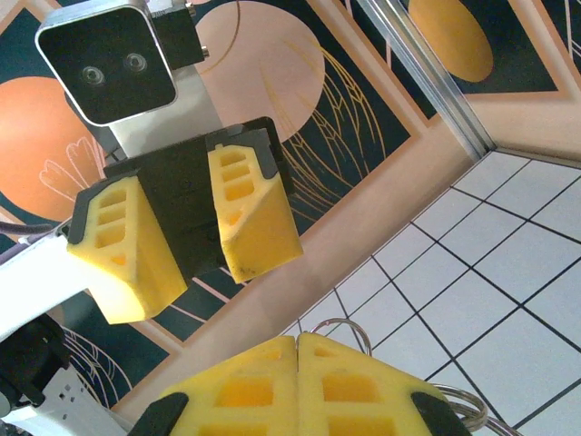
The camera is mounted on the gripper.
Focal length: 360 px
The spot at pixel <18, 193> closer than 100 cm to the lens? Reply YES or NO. YES
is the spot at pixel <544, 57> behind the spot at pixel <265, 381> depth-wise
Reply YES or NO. YES
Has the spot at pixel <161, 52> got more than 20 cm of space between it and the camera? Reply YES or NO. NO
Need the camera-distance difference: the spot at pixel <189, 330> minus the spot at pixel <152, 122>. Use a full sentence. The spot at pixel <189, 330> is farther from the camera than the spot at pixel <152, 122> by 61.3 cm.
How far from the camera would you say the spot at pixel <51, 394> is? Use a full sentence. The camera is separated from the spot at pixel <51, 394> by 39.3 cm.
